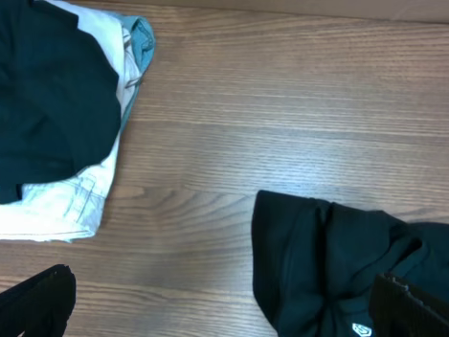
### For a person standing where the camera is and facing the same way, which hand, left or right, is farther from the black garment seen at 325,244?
left

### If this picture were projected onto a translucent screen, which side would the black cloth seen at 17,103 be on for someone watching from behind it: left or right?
right

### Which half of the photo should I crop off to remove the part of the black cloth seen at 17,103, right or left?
left

